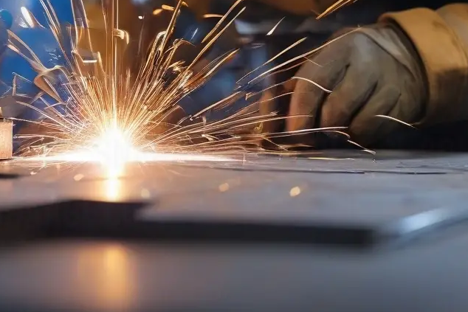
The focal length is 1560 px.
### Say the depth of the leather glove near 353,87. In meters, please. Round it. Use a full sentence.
The leather glove near 353,87 sits 1.39 meters from the camera.

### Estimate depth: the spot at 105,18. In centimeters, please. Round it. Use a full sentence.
The spot at 105,18 is at a depth of 165 centimeters.

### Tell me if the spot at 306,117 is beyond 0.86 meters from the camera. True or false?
true

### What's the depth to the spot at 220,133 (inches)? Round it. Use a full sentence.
The spot at 220,133 lies at roughly 58 inches from the camera.

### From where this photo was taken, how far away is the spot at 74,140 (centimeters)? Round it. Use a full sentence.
The z-distance from the camera to the spot at 74,140 is 139 centimeters.

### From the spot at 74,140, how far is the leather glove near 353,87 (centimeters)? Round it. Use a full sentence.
As the crow flies, the spot at 74,140 to the leather glove near 353,87 is 25 centimeters.

